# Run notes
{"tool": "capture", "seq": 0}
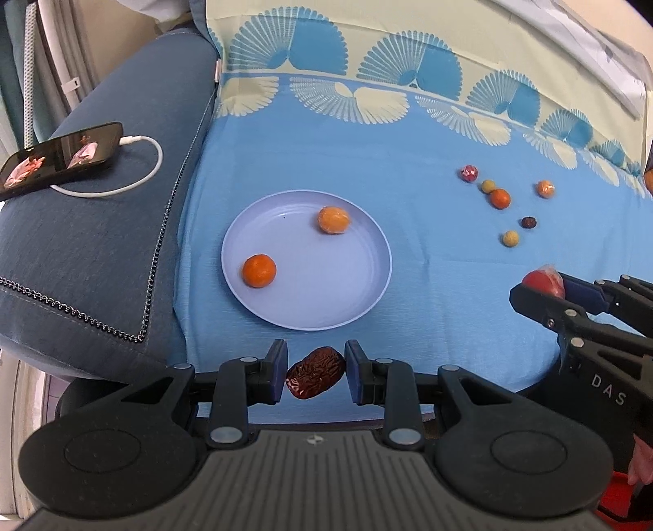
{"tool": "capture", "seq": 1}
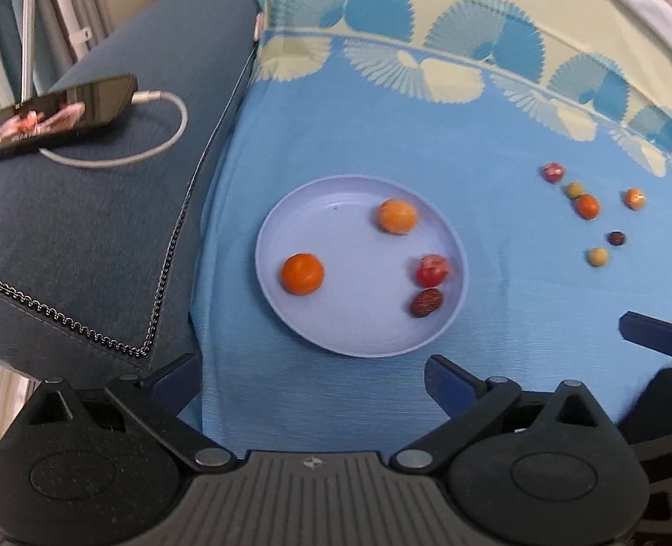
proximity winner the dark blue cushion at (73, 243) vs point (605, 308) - the dark blue cushion at (73, 243)
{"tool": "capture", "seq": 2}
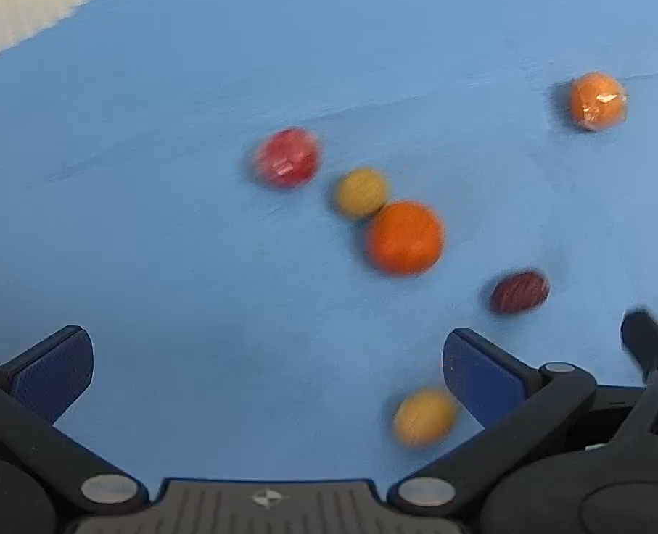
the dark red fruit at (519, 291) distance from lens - 26.7 centimetres
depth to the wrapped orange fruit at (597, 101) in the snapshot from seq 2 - 30.5 centimetres
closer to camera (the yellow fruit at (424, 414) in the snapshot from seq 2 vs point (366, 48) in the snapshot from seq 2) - the yellow fruit at (424, 414) in the snapshot from seq 2
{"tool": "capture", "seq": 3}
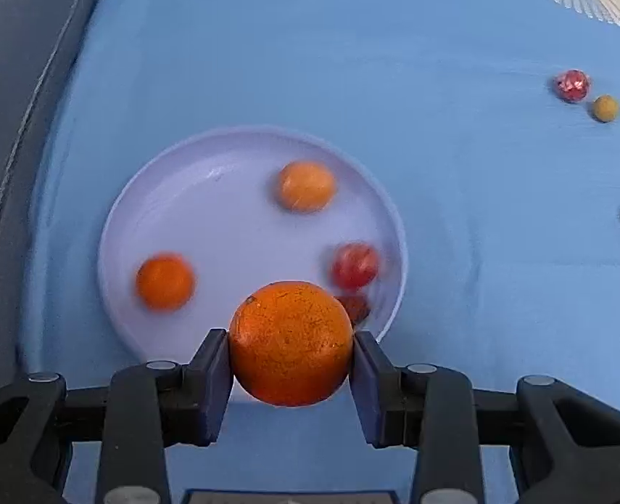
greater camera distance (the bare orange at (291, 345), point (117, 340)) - point (117, 340)
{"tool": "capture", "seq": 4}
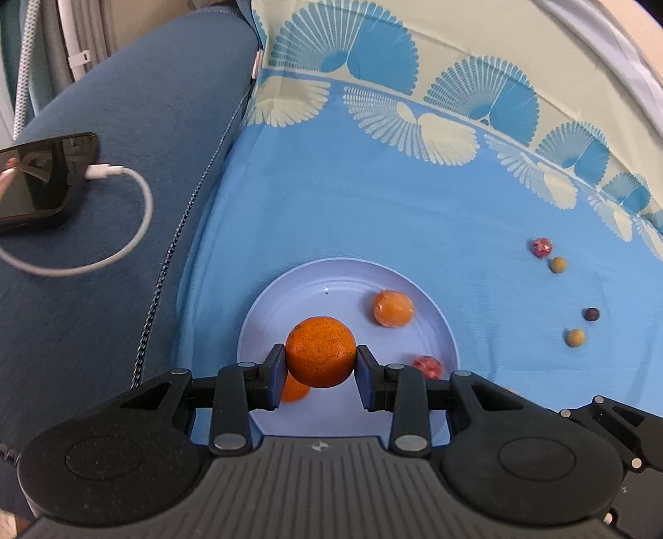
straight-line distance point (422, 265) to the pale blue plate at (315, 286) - 13.5 centimetres
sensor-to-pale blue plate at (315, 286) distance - 29.5 centimetres
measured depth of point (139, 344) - 19.7 centimetres
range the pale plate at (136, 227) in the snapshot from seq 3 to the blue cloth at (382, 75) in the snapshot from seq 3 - 25.7 centimetres
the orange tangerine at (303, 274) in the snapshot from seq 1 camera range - 29.1 centimetres
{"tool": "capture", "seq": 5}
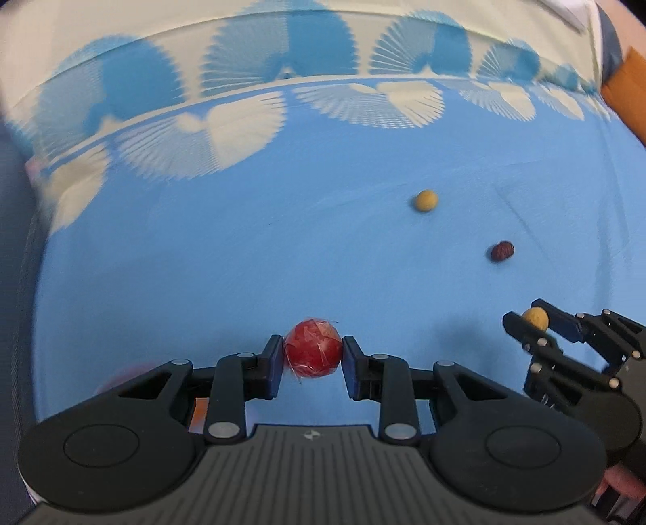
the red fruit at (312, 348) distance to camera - 13.4 centimetres
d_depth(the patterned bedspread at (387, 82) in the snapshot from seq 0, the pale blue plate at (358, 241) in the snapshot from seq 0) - 21.4 centimetres
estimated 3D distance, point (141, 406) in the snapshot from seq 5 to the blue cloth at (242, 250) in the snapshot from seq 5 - 25.6 centimetres
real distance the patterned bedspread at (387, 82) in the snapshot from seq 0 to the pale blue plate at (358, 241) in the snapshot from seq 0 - 47.5 centimetres
